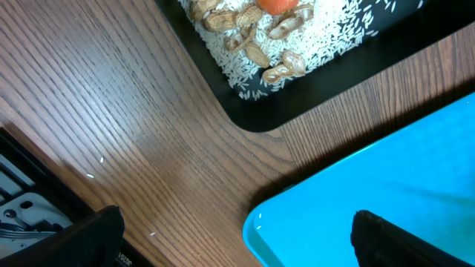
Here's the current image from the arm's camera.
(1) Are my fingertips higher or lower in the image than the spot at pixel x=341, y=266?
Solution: The fingertips are higher in the image.
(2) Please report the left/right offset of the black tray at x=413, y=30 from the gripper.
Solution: Roughly 125 millimetres right.
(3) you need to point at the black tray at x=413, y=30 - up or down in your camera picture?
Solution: Up, in the image.
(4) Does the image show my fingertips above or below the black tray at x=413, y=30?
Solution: The fingertips appear below the black tray at x=413, y=30 in the image.
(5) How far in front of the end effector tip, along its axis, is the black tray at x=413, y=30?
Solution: Something like 116 millimetres.
